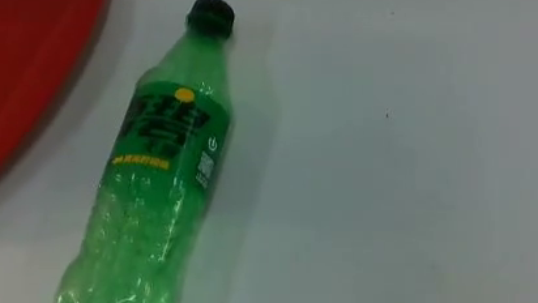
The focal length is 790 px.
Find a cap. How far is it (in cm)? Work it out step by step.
Location: (213, 15)
Endpoints: (191, 11), (233, 21)
Size in pixels = √((233 - 191)² + (21 - 11)²) = 43 px
Physical size ≈ 2.8 cm
Depth = focal length · physical size / size in pixels = 790 · 2.8 / 43 = 51.4 cm
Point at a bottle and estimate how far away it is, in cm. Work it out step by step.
Location: (120, 287)
Endpoints: (110, 157), (209, 195)
Size in pixels = √((209 - 110)² + (195 - 157)²) = 106 px
Physical size ≈ 6.0 cm
Depth = focal length · physical size / size in pixels = 790 · 6.0 / 106 = 44.7 cm
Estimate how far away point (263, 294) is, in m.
0.468
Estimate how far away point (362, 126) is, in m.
0.518
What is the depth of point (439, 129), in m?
0.513
